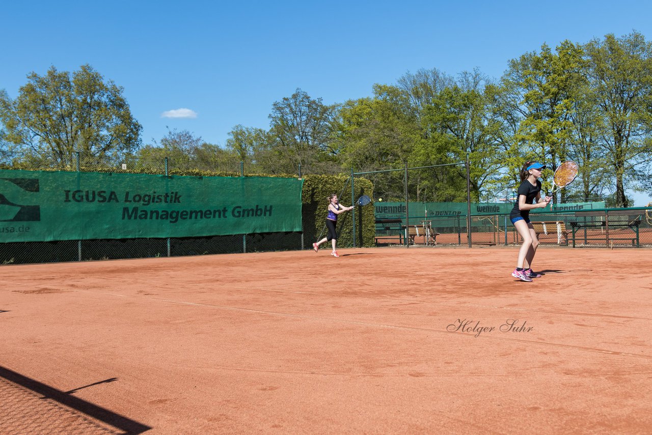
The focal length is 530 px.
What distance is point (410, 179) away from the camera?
43281mm

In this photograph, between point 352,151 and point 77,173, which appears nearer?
point 77,173

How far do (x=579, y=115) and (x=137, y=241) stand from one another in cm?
3039

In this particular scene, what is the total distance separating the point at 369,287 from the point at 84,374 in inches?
186

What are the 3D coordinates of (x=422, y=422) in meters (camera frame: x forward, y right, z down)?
(2.52, 0.45, 0.97)

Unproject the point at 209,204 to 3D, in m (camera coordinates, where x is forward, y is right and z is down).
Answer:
(17.14, -3.77, -0.44)

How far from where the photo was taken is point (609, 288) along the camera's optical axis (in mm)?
6789

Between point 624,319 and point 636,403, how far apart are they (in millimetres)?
2403

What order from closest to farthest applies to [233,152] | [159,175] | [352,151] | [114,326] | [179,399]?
1. [179,399]
2. [114,326]
3. [159,175]
4. [352,151]
5. [233,152]

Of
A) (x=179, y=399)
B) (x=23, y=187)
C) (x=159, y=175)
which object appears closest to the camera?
(x=179, y=399)

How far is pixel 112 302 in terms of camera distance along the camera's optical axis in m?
6.54

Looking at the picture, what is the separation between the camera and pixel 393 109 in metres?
48.1

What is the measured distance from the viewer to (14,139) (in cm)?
3447

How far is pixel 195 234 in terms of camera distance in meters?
16.8

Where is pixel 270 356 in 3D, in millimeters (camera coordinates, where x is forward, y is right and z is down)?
(3773, -396, 989)

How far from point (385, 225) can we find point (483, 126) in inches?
748

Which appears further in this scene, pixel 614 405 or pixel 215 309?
pixel 215 309

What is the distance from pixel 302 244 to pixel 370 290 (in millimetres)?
12244

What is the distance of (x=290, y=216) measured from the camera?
1908cm

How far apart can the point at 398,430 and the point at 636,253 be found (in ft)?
42.6

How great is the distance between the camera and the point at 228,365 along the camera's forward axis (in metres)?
3.57

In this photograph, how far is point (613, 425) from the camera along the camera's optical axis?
2387mm
